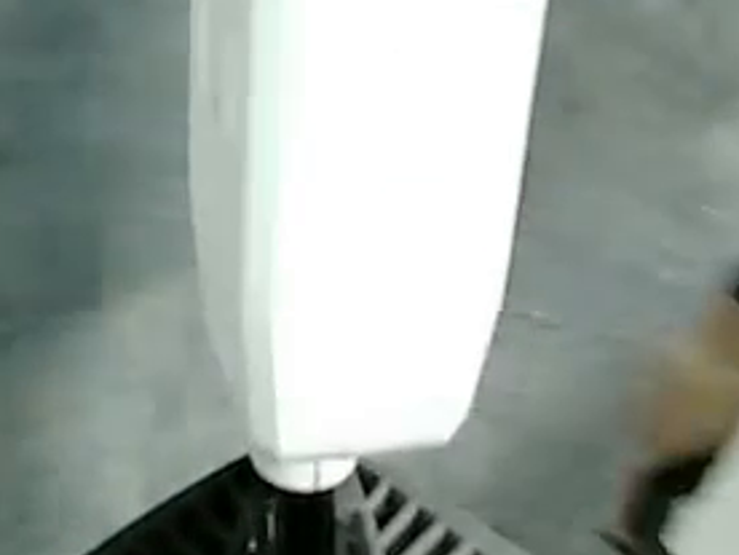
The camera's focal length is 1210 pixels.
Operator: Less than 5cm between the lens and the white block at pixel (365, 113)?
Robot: no
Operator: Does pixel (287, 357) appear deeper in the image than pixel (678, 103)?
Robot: no
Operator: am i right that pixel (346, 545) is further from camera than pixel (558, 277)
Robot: no
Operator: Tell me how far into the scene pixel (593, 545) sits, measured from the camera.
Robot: 21.7cm
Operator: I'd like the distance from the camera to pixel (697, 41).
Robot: 16.8cm
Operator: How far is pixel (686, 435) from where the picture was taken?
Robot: 20.5cm
